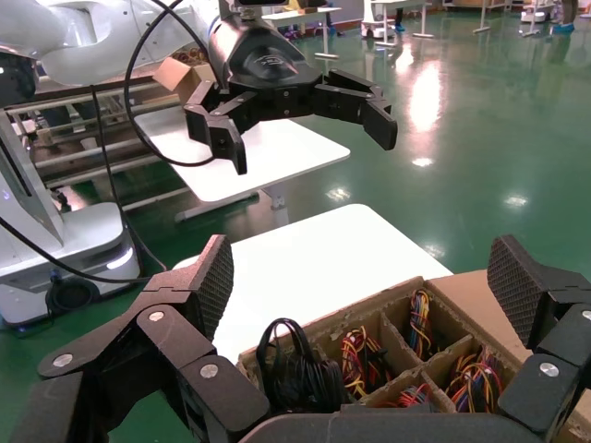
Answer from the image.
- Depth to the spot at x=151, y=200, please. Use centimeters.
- Around 250 cm.
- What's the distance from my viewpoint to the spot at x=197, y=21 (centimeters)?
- Approximately 51 cm.
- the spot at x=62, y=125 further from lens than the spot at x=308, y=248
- yep
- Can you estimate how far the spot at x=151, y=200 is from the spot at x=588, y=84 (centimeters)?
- I get 423 cm.
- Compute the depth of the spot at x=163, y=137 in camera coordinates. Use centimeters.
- It's roughly 178 cm from the lens.
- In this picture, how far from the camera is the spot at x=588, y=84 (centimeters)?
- It's 380 cm away.
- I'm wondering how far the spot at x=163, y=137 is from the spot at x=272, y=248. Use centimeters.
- Straight line: 100 cm.
